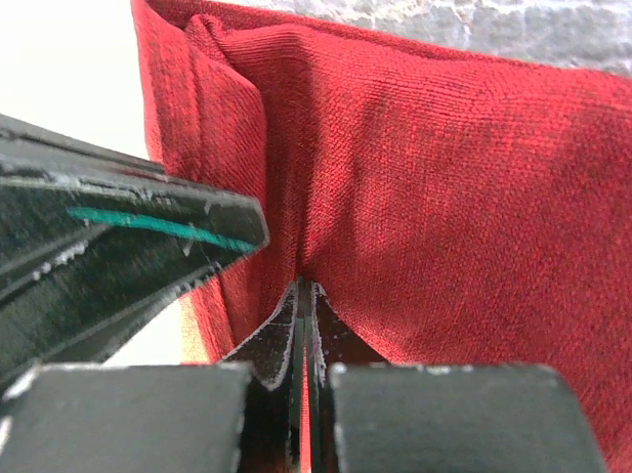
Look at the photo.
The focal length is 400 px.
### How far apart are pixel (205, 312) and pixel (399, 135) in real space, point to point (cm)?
7.6 cm.

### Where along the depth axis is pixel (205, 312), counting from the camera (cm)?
12.1 cm.

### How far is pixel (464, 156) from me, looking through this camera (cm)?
9.4 cm.

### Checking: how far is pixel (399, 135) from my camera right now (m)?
0.101 m.

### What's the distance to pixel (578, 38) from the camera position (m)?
0.083 m.

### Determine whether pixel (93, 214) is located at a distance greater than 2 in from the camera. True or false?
True.

